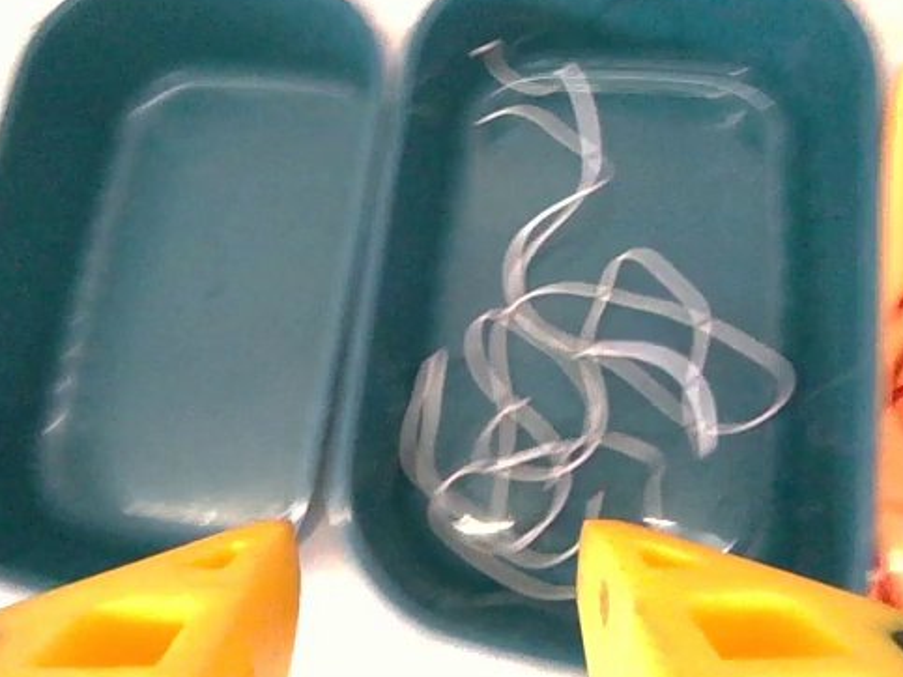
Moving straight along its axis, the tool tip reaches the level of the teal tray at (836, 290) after 148 millimetres.
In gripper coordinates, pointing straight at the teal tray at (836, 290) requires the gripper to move down.
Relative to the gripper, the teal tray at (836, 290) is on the right.
